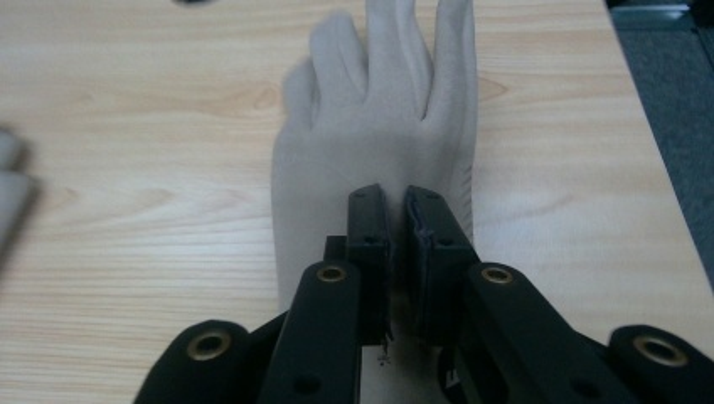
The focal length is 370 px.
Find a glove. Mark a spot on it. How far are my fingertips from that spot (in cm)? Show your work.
Where the fingertips would meet: at (385, 223), depth ≈ 11.2 cm
Glove: at (379, 127), depth ≈ 15.1 cm
Ahead = object depth - fingertip depth = 15.1 - 11.2 = 3.9 cm
Right of the fingertips ≈ 0.1 cm
Down from the fingertips ≈ -3.7 cm
Straight-line distance = √(ahead² + right² + down²) = √(3.9² + 0.1² + (-3.7)²) = 5.4 cm
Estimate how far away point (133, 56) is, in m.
0.222
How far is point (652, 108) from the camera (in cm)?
89.4
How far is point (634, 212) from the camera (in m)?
0.152
